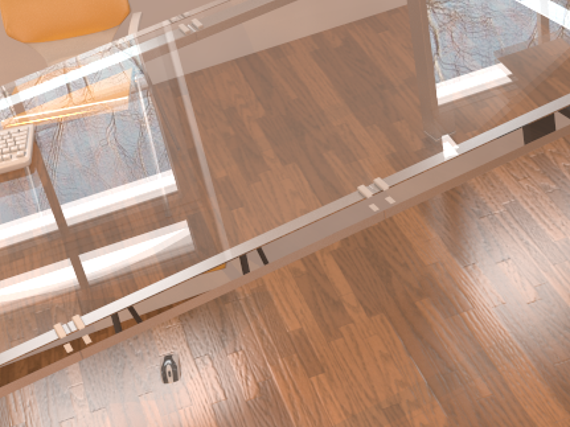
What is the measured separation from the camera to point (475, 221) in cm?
349

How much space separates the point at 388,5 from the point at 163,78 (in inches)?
24.2

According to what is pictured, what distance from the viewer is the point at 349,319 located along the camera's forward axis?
10.6 ft

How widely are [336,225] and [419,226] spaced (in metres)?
1.16

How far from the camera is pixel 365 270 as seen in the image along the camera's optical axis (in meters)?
3.40

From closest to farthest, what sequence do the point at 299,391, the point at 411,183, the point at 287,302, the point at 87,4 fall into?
1. the point at 411,183
2. the point at 299,391
3. the point at 287,302
4. the point at 87,4

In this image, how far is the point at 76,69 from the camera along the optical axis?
3.10 meters

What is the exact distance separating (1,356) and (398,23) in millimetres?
1354

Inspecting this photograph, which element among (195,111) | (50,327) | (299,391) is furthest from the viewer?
(299,391)

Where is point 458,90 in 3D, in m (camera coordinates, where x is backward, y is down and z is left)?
(-2.67, -0.28, -0.39)

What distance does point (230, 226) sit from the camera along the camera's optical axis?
7.90 feet

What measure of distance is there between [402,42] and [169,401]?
3.65ft

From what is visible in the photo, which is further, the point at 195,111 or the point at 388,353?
the point at 388,353

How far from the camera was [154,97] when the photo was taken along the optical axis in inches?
114

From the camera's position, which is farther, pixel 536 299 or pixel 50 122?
pixel 536 299

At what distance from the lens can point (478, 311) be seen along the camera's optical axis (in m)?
3.18

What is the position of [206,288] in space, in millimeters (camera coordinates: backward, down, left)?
(-2324, 150, 155)

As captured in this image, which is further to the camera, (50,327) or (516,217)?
(516,217)

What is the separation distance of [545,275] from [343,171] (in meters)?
0.99

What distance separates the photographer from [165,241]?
7.90ft

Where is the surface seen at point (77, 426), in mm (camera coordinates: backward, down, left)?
(-3091, 567, 553)

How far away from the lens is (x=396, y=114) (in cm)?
264

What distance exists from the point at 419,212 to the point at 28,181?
134 cm
